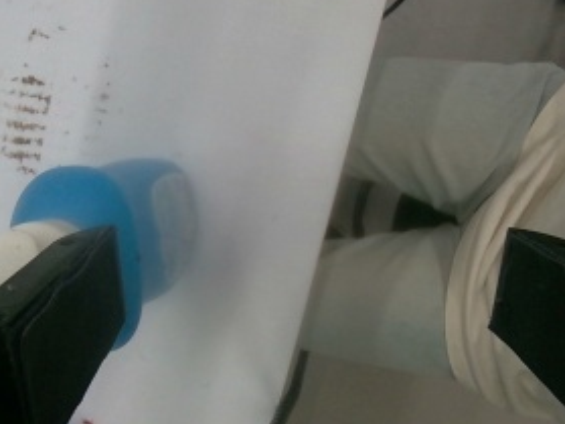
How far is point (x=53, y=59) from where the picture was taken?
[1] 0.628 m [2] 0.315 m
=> 2
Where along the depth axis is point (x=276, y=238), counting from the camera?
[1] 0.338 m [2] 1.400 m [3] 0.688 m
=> 1
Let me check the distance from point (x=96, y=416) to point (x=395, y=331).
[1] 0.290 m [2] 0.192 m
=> 1
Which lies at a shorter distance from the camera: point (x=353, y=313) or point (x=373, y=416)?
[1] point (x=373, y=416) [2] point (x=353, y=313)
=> 2
